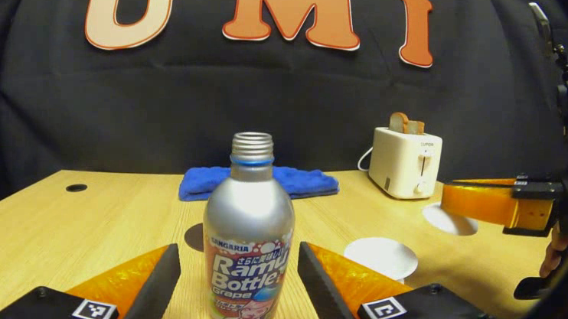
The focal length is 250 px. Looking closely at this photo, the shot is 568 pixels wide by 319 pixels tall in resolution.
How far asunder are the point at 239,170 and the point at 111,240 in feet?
0.88

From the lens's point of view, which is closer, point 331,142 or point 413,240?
point 413,240

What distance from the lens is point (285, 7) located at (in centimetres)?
50.1

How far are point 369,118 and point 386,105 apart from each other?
7.1 centimetres

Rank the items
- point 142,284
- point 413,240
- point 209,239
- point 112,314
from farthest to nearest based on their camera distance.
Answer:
point 413,240 → point 209,239 → point 142,284 → point 112,314

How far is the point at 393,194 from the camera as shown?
0.54 metres

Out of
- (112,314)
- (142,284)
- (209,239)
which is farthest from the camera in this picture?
(209,239)

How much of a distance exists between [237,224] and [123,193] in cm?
42.1

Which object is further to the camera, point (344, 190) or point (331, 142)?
point (331, 142)

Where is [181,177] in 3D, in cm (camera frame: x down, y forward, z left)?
(5.2, 56.8, 25.1)

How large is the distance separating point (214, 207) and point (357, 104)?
597 mm

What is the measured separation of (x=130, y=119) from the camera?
499 millimetres

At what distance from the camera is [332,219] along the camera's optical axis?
16.29 inches

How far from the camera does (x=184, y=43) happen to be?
47.7 centimetres

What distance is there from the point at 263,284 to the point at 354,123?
0.59m

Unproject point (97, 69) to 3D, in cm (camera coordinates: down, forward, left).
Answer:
(-25.1, 43.3, 44.7)

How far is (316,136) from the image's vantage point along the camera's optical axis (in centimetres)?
64.6

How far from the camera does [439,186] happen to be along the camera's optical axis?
2.053ft

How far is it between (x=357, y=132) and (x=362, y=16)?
38.3cm

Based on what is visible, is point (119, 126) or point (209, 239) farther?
point (119, 126)

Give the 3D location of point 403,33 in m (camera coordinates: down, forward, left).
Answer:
(-0.421, 0.600, -0.395)

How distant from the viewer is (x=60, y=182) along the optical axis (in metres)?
0.41

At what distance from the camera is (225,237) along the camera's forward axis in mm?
136
